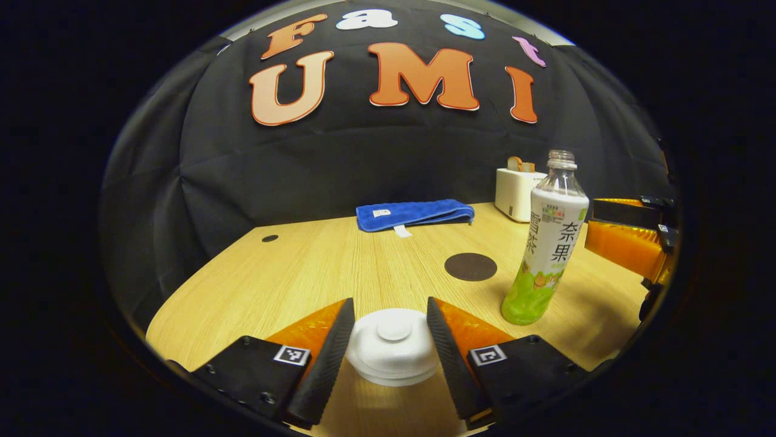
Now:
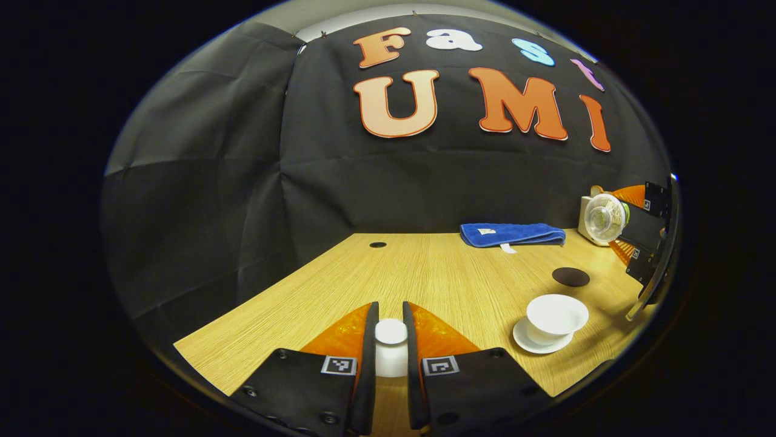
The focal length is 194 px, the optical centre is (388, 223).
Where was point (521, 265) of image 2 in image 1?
[409, 252]
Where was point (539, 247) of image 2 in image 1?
[441, 227]
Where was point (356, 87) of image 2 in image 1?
[252, 79]
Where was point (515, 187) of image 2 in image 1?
[412, 164]
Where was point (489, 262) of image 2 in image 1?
[373, 250]
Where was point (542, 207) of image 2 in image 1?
[449, 183]
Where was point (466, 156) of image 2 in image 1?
[353, 136]
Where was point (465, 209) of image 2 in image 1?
[360, 190]
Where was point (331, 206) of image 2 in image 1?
[227, 203]
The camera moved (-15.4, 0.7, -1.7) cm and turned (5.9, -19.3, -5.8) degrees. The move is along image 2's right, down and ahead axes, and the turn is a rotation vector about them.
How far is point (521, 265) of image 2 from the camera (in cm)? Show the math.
Same point in image 1: (409, 252)
Lens distortion: too large to triangulate
Depth ~ 38.0 cm
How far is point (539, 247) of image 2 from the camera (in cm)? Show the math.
Same point in image 1: (441, 227)
Lens distortion: too large to triangulate
Depth ~ 45.5 cm
